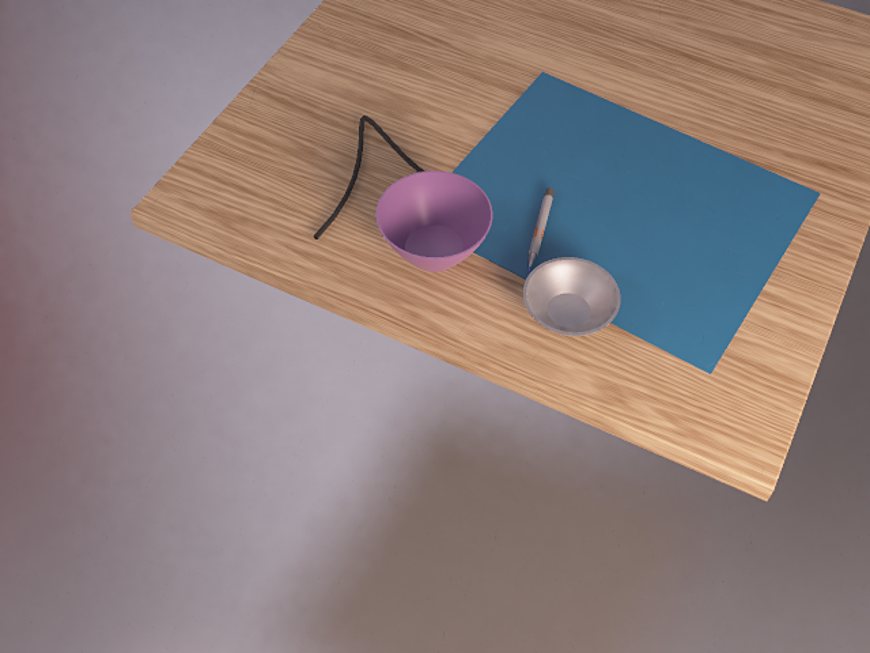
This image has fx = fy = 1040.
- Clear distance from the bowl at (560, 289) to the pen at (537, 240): 2.4 cm
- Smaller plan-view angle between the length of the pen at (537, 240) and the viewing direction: 14 deg
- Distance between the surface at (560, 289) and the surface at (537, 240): 6.8 cm
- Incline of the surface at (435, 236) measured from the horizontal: 0 deg
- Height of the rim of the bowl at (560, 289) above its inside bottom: 2.6 cm
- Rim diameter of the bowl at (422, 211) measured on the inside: 11.8 cm
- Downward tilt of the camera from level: 55 deg
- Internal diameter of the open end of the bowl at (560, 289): 9.3 cm
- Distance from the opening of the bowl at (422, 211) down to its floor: 5.5 cm
